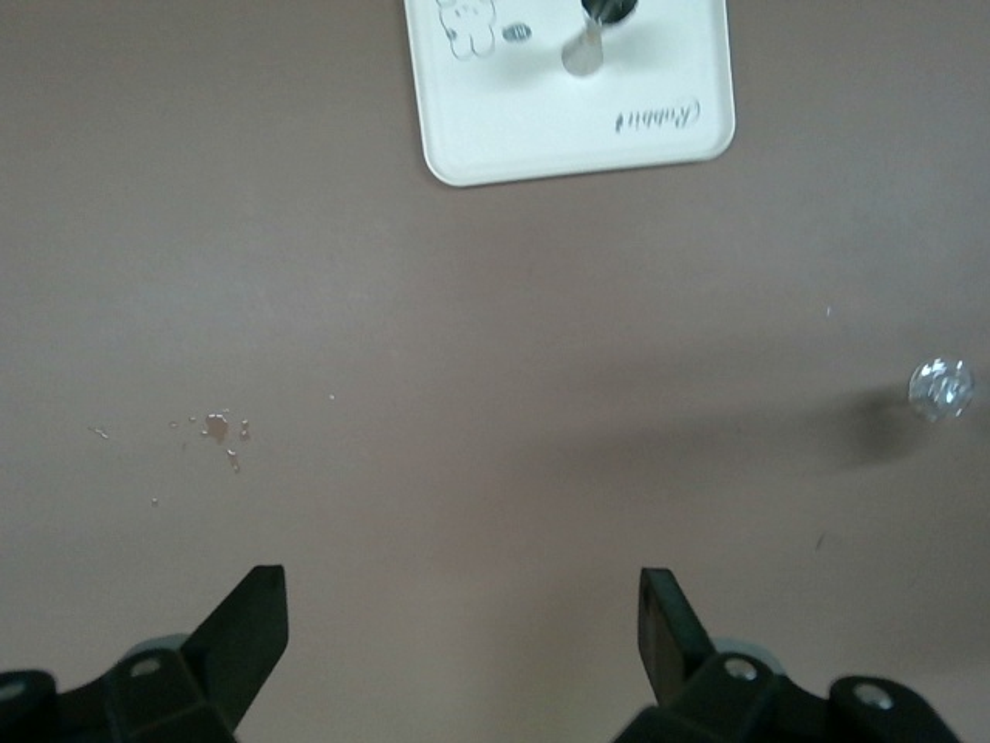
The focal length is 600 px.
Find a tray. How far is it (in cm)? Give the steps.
Location: (511, 124)
Endpoints: (415, 95), (731, 68)
Apparent size = √((731 - 415)² + (95 - 68)²) = 317 px
Real size ≈ 31.3 cm
Distance = focal length × real size / apparent size = 600 × 31.3 / 317 = 59.2 cm
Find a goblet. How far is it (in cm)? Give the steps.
Location: (941, 387)
Endpoints: (941, 358), (941, 417)
Apparent size = 417 - 358 = 59 px
Real size ≈ 6.3 cm
Distance = focal length × real size / apparent size = 600 × 6.3 / 59 = 64.1 cm
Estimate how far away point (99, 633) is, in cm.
62.0
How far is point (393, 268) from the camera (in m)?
0.595
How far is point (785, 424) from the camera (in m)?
0.631
